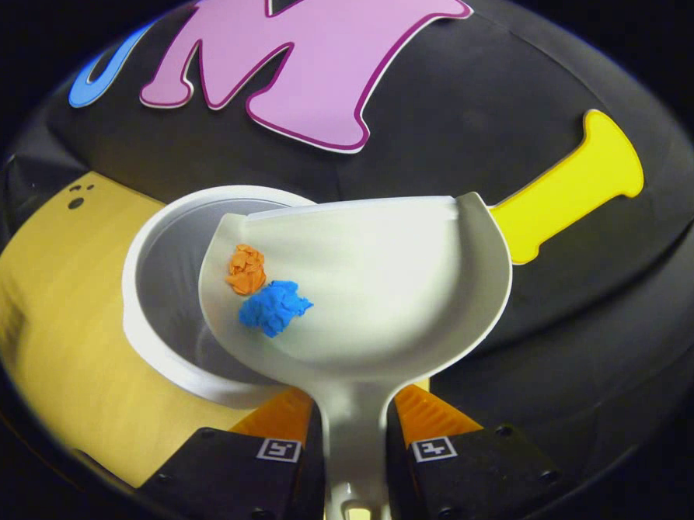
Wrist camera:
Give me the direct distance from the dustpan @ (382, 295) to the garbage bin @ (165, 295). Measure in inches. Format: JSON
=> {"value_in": 7.9}
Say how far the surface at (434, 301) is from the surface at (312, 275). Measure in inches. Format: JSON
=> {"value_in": 3.6}
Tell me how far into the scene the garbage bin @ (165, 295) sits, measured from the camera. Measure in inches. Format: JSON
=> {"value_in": 7.5}
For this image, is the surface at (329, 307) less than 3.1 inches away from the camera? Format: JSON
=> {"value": false}
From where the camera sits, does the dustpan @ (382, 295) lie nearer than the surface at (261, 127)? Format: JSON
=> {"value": true}
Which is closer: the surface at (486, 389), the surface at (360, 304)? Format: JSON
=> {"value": "surface at (360, 304)"}
